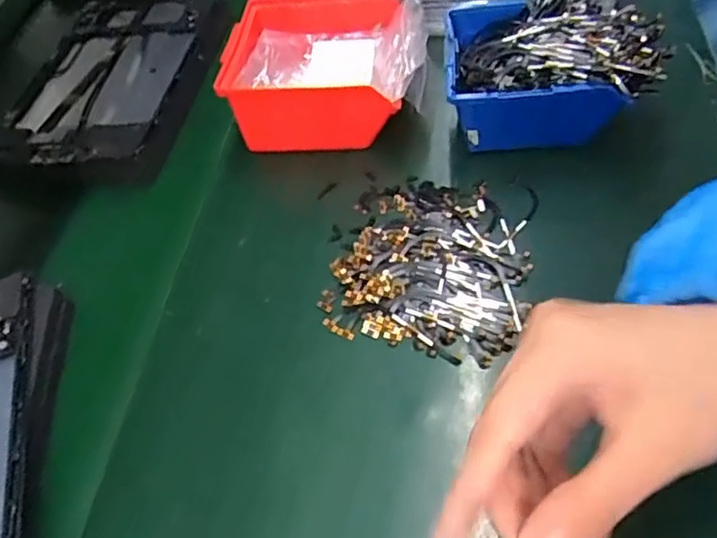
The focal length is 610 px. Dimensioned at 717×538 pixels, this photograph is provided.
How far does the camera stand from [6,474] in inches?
13.38

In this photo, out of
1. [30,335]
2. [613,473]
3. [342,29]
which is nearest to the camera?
[613,473]

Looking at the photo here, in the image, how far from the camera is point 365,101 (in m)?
0.43

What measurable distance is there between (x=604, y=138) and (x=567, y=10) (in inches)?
3.77

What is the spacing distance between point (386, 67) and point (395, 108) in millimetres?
44

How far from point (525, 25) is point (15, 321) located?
0.40 meters

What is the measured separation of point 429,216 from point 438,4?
0.20 m

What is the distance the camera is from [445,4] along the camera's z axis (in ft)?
1.65

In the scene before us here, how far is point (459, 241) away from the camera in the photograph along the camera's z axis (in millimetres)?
399

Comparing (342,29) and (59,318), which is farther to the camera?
(342,29)

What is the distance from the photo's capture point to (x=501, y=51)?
1.396ft

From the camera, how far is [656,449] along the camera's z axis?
190 mm

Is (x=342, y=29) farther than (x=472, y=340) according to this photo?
Yes

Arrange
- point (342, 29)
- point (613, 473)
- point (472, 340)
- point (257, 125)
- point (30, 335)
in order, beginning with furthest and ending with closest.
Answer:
point (342, 29) → point (257, 125) → point (30, 335) → point (472, 340) → point (613, 473)

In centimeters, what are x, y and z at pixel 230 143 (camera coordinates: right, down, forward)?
(-10.1, -9.9, 48.3)

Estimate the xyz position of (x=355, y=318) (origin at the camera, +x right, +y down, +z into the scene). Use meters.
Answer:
(-0.002, 0.031, 0.379)

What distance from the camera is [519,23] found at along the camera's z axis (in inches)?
17.13

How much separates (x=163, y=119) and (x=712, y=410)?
0.46 m

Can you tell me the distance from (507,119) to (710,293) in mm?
225

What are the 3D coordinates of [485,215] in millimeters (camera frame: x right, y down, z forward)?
(87, -37, 409)

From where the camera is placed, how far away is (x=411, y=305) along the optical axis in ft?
1.23

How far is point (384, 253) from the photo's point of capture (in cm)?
40.5

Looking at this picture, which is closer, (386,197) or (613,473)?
(613,473)
